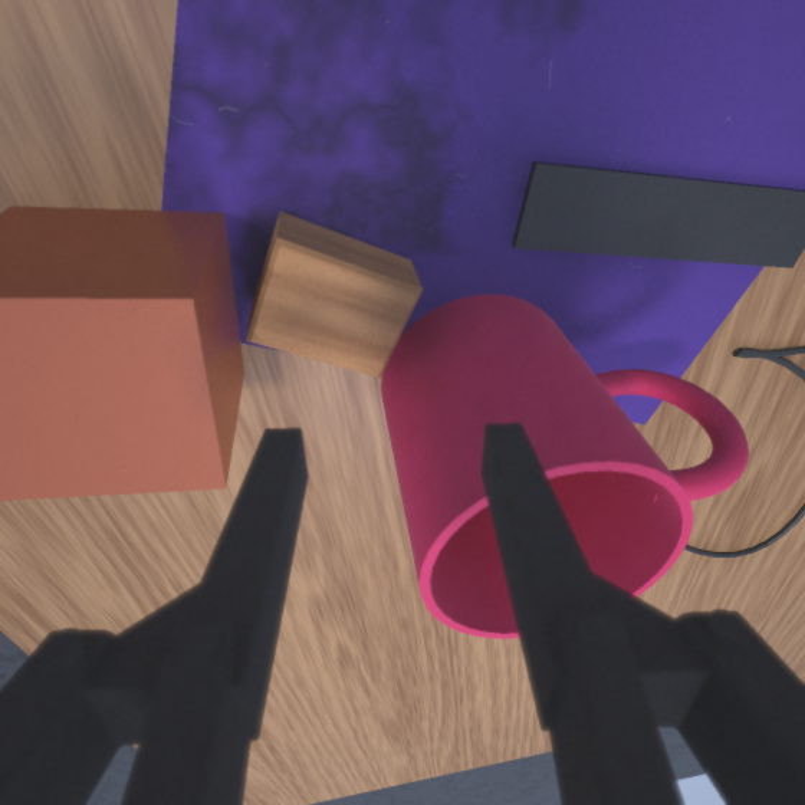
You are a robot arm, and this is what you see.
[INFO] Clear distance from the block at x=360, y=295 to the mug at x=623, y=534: 0.008 meters
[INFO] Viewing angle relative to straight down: 38°
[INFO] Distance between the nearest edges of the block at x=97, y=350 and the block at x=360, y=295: 0.005 meters
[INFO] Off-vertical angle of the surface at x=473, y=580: 0°
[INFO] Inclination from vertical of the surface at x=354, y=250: 0°
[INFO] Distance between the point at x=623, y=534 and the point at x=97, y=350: 0.162 meters
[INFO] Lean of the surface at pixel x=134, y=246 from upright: 0°
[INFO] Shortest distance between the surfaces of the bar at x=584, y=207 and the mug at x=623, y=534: 0.019 meters
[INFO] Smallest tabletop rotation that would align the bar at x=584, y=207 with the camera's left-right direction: 7°
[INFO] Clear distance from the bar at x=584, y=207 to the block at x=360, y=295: 0.036 meters
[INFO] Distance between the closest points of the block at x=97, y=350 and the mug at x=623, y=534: 0.053 meters
